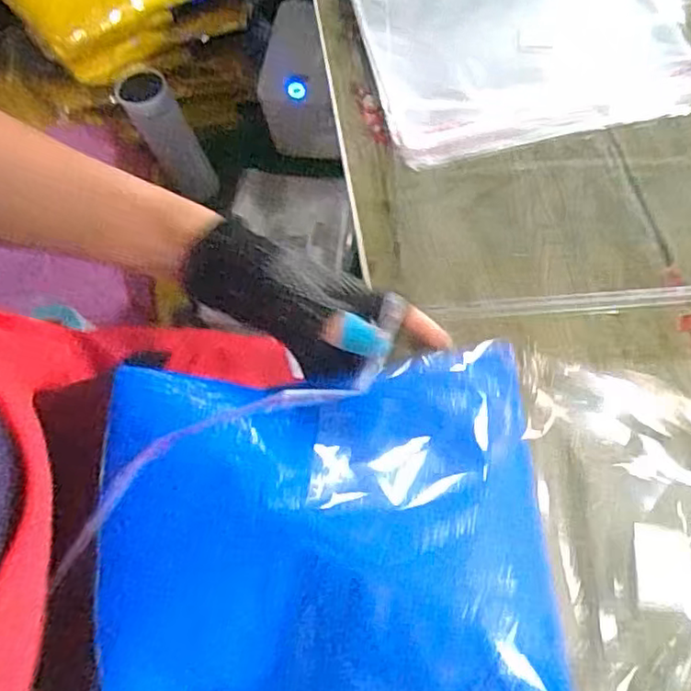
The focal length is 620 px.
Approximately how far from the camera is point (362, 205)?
459 mm

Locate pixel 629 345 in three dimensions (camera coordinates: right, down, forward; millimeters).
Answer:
(194, -1, 397)

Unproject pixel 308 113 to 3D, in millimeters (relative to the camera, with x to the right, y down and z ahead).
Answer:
(-51, -348, 918)

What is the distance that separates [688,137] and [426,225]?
227mm

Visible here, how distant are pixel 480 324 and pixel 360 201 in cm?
13.0

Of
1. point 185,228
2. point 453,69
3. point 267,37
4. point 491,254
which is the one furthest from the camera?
point 267,37

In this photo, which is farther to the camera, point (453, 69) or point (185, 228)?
point (453, 69)

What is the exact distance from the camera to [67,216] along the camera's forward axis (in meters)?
0.372

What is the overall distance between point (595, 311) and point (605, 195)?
0.101 metres

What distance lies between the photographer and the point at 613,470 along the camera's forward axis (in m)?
0.359

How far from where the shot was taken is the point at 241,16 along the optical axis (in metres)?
0.883

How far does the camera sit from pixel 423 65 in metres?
0.487

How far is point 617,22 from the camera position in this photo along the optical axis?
482mm

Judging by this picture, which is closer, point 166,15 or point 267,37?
point 166,15

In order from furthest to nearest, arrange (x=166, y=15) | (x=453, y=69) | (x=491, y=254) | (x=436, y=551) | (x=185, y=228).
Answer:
(x=166, y=15), (x=453, y=69), (x=491, y=254), (x=185, y=228), (x=436, y=551)

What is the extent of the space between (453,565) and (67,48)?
82.3 cm

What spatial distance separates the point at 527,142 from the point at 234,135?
0.714 metres

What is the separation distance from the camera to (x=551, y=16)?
48.8 cm

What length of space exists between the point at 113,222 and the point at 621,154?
364 millimetres

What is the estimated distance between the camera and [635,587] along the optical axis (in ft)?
1.118

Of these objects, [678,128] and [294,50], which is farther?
[294,50]

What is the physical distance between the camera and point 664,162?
1.443ft

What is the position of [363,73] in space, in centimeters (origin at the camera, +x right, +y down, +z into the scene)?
(1.6, -22.8, 50.1)
